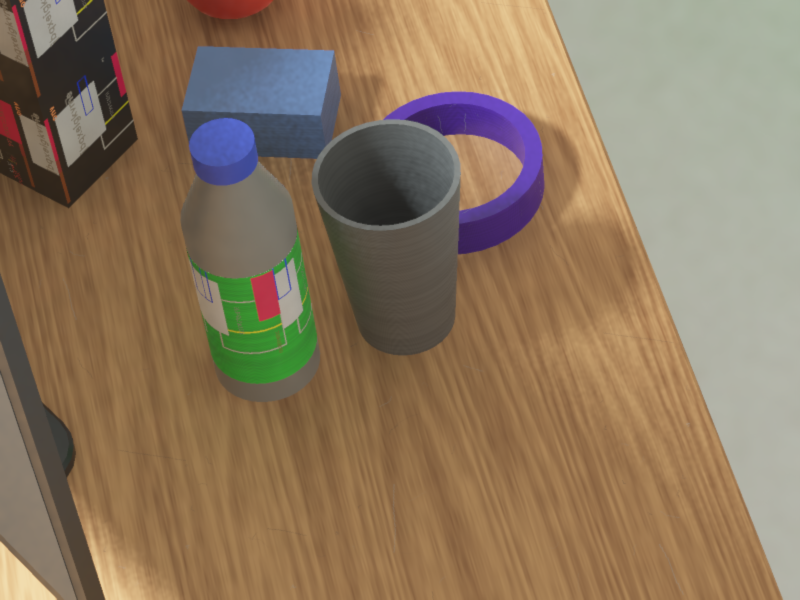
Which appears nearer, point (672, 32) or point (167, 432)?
point (167, 432)

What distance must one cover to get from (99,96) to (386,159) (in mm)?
182

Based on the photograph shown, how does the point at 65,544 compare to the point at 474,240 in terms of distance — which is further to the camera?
the point at 474,240

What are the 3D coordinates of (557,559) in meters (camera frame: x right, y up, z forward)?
(0.074, -0.121, 1.231)

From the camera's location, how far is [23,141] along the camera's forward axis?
137.9cm

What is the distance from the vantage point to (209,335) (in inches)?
50.68

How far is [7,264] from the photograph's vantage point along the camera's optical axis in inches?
54.36

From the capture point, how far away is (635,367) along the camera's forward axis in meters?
1.299

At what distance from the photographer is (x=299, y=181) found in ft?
4.591

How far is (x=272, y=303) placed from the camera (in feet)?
4.109

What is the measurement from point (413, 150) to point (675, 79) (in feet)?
3.746

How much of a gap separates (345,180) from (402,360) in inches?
3.86

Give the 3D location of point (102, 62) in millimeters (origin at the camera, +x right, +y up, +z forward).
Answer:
(-155, 124, 1371)

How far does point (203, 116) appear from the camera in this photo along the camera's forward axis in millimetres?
1395

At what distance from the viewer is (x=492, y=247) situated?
1.358 m

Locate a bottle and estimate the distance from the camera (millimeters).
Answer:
(247, 267), 1228 millimeters

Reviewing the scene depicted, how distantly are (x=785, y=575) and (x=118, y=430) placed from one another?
2.852 ft

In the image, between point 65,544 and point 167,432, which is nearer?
point 65,544
